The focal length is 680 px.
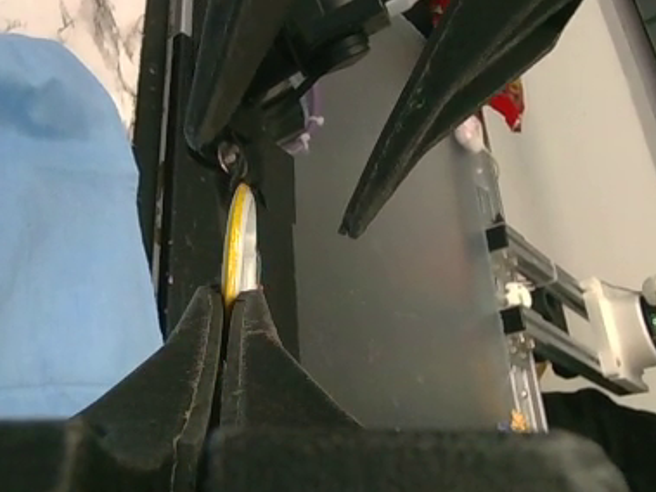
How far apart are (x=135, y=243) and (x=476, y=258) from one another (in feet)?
1.71

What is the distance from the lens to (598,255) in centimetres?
242.6

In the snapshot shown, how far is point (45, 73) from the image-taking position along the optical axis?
34.7cm

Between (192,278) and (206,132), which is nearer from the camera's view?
(206,132)

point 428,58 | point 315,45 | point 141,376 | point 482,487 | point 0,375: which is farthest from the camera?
point 315,45

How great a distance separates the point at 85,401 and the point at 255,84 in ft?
0.90

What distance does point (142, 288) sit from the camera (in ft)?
1.28

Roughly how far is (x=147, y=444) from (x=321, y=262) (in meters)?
0.49

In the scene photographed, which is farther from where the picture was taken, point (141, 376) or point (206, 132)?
point (206, 132)

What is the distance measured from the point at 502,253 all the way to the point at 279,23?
73.2cm

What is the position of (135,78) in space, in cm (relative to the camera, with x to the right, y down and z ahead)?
(-13.1, -11.4, 44.7)

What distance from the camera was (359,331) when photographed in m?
0.57

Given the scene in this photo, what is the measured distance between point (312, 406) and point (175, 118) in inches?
16.32

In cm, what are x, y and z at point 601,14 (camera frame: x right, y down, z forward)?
(100.4, -85.5, 256.2)

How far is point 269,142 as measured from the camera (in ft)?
1.79

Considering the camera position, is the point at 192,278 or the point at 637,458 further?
the point at 637,458

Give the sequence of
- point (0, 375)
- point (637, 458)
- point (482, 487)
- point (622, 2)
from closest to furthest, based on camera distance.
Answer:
1. point (482, 487)
2. point (0, 375)
3. point (637, 458)
4. point (622, 2)

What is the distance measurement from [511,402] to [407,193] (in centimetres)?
26.0

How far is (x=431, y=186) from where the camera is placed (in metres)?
0.79

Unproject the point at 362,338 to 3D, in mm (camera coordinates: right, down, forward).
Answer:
(27, 76, 571)

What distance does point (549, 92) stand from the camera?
8.615 feet

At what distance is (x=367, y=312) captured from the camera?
58.9cm

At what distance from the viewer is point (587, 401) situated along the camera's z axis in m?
1.10
